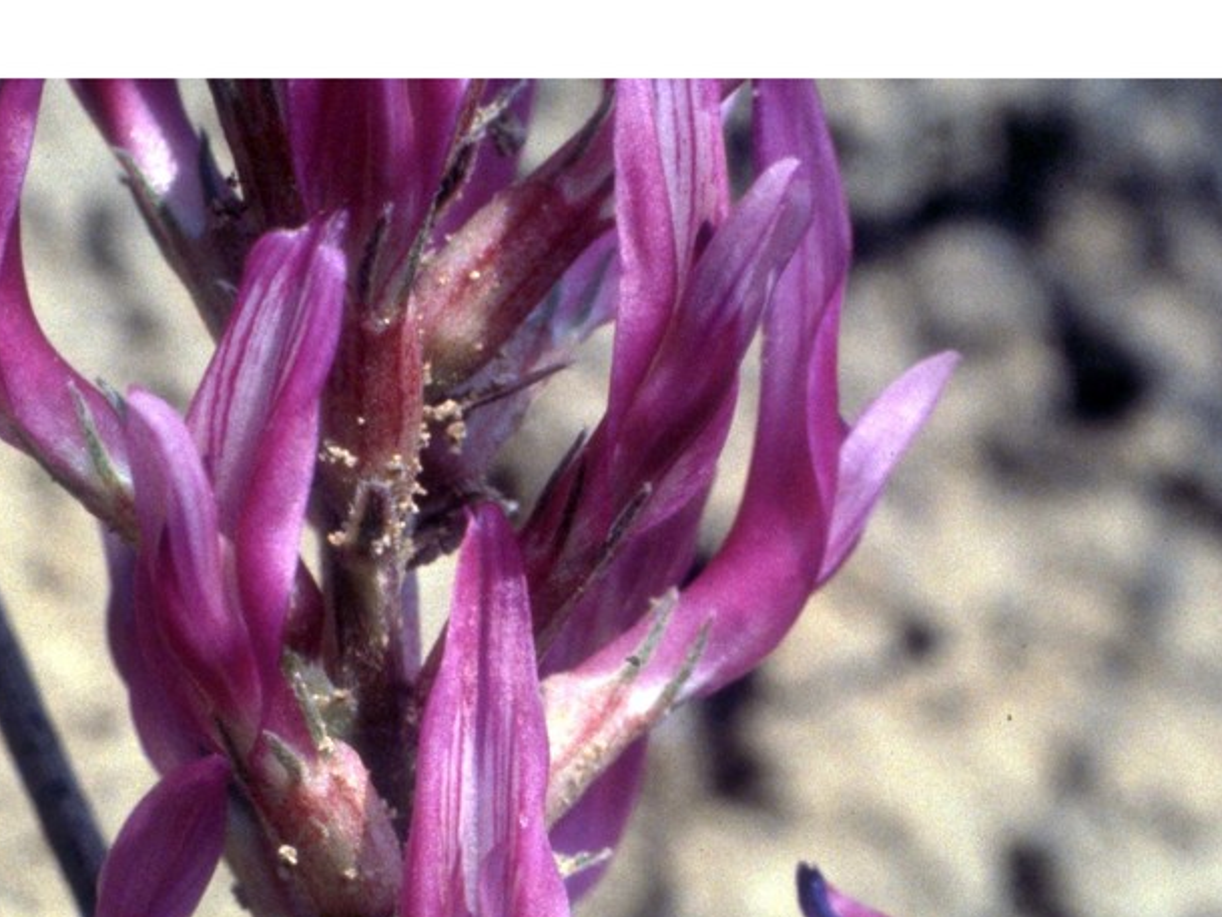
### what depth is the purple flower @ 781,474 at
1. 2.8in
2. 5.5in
1

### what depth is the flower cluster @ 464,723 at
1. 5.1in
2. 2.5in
2

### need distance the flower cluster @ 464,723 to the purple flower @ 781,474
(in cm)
1.3cm

